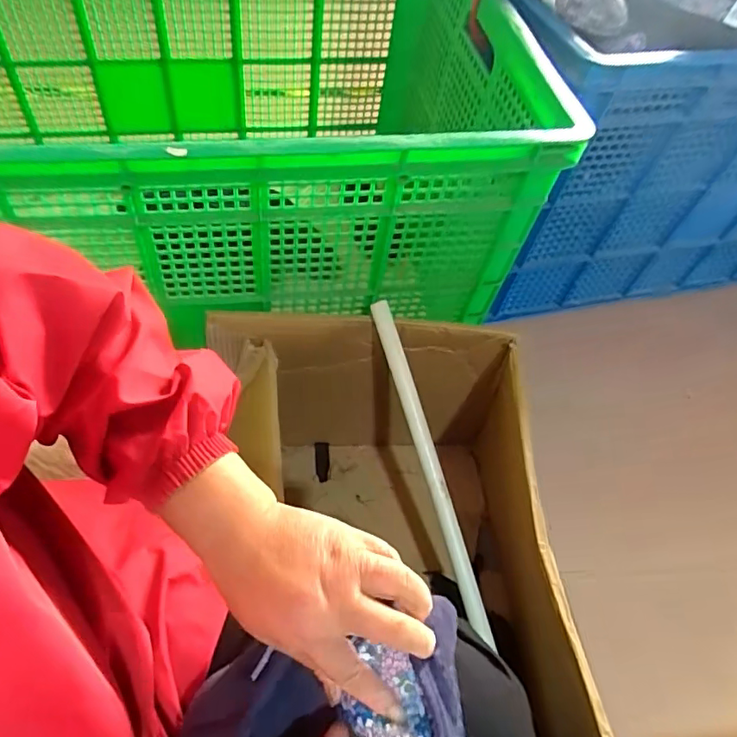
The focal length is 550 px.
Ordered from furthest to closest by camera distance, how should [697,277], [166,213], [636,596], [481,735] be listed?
[697,277] > [636,596] > [166,213] > [481,735]

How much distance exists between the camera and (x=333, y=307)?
0.787 m

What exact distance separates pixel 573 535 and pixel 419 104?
940 mm

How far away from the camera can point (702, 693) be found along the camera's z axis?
82.2 centimetres

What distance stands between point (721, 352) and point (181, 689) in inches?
47.04

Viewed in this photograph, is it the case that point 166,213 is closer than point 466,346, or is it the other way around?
point 166,213

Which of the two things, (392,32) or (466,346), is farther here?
(392,32)

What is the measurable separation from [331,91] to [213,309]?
2.428ft

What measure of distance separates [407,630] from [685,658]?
758 millimetres

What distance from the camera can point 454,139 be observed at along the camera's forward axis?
61.0 centimetres

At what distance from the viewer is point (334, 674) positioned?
312mm

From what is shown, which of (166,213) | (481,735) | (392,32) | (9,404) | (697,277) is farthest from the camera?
(697,277)

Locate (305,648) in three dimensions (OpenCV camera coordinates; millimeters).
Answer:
(-38, 164, 308)

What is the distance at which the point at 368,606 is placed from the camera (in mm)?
308

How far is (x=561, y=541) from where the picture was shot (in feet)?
3.075

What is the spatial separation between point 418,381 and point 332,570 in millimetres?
550

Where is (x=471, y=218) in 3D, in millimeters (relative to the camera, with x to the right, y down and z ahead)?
(125, -187, 723)

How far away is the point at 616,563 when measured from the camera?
0.927m

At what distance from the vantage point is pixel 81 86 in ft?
3.477

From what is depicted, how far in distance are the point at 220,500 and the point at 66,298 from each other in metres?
0.156

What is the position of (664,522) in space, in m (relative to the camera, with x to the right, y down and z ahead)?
(0.494, 0.265, 0.974)

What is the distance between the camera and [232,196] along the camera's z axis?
60.5cm

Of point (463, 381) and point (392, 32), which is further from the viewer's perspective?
point (392, 32)
